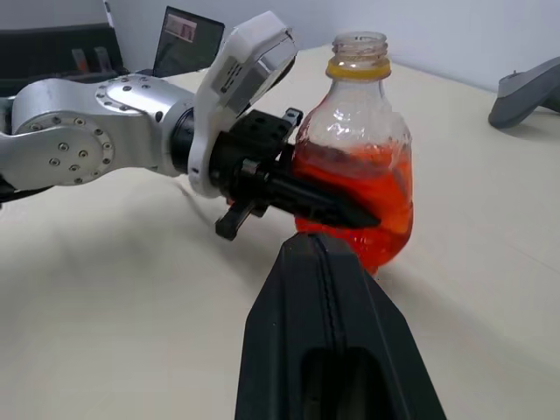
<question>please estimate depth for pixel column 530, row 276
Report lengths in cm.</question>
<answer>28.5</answer>
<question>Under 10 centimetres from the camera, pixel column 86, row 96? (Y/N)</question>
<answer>N</answer>
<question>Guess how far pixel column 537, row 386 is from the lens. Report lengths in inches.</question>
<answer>8.4</answer>
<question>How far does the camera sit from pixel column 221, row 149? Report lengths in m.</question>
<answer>0.207</answer>
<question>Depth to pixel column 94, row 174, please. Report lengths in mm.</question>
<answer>227</answer>
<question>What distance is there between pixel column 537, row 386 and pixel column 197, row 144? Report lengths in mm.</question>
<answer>257</answer>
